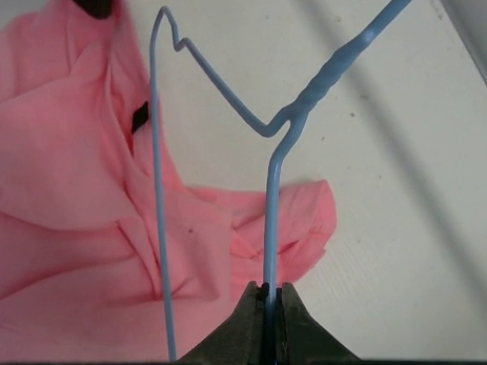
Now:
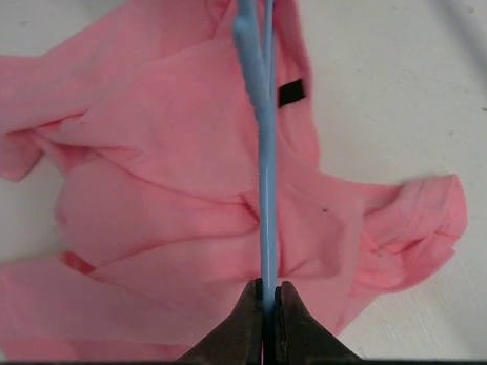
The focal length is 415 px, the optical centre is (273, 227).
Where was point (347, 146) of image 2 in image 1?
[226, 158]
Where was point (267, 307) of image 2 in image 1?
on the gripper
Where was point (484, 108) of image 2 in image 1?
[352, 113]
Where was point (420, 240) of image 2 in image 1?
[295, 242]
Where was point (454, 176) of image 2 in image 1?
[324, 181]
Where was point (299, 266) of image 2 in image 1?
[181, 286]
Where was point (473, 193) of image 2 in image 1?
[344, 193]
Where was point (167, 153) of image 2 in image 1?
[37, 186]
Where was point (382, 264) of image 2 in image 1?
[260, 270]
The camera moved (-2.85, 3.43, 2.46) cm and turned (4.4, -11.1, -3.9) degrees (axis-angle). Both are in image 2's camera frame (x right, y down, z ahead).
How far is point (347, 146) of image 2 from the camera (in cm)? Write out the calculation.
Match in image 1: (226, 158)
Lens distortion: small
Corrected for the turn = (226, 158) rotated by (-4.4, 11.1, 3.9) degrees = (310, 190)
Disparity in y = 190 - 146 = 44 px
Pixels from centre = 190 - 227 = -37 px
Depth = (focal length * move down - pixels from centre * move ahead) / disparity = (415 * 3.43 - (-37) * 2.46) / 44 = (1423.45 - (-91.02)) / 44 = 1514.47 / 44 = 34.4 cm
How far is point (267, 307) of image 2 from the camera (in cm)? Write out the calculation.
Match in image 1: it moves with the camera, so can't triangulate
Depth by eye: about 12.4 cm
